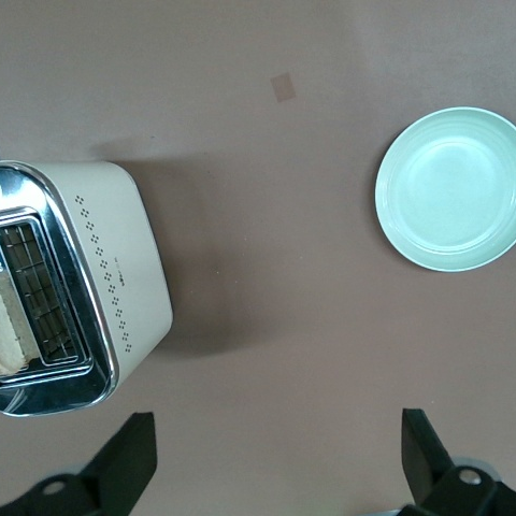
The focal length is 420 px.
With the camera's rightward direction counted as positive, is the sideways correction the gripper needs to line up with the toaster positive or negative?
negative
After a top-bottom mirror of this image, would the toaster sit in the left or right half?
left
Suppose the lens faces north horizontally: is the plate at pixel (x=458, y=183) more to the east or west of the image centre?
east
